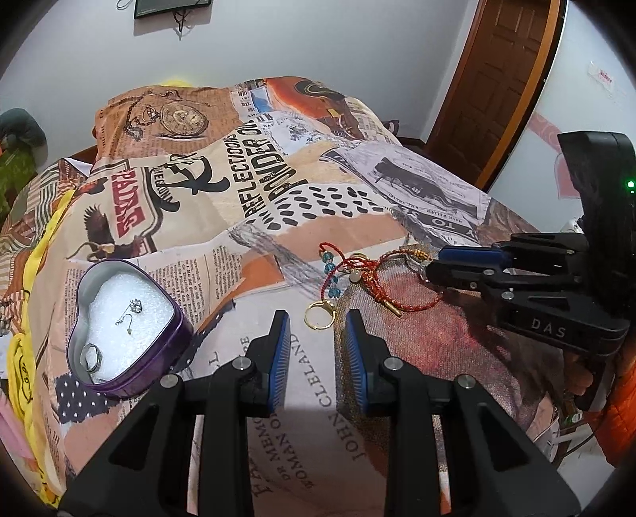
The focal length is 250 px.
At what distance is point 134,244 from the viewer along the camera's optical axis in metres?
0.20

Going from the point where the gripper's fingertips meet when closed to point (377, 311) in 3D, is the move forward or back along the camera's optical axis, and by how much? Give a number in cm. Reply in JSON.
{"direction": "forward", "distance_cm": 1.9}

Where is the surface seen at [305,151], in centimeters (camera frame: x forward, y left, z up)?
(29.8, 1.7, 13.7)

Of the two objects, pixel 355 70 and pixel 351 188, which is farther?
pixel 355 70

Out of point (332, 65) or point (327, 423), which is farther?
point (332, 65)

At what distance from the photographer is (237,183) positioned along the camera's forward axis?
26.6 centimetres

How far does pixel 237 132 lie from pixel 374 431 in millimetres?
414

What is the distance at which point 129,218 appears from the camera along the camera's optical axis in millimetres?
207

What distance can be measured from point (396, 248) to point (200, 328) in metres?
0.16

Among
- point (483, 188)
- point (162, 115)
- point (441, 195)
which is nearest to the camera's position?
point (441, 195)

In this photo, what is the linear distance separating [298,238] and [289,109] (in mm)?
582

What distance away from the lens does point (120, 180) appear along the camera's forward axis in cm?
23.1

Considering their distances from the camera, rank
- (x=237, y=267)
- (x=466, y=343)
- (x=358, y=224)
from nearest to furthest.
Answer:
(x=466, y=343), (x=237, y=267), (x=358, y=224)

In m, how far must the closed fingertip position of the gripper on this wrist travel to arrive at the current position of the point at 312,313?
0.02

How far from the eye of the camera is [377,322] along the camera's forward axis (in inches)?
5.61

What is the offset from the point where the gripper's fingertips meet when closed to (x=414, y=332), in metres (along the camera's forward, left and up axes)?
(0.004, -0.058, -0.011)

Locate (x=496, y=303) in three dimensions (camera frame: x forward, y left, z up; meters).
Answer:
(0.098, -0.090, -0.024)

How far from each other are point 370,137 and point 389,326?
0.53 metres

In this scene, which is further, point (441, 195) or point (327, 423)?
point (441, 195)

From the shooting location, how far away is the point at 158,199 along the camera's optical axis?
229mm

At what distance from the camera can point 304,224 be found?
19.2cm

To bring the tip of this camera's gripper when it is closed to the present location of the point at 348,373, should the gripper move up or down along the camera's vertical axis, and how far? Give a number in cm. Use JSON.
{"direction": "down", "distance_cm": 2.5}

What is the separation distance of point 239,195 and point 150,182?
12.4 cm

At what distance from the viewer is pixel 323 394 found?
105 mm

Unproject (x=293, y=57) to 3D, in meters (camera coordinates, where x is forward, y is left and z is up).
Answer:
(1.069, 0.145, 1.161)

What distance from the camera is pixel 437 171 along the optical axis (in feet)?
1.23

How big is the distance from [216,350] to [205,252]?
0.11 meters
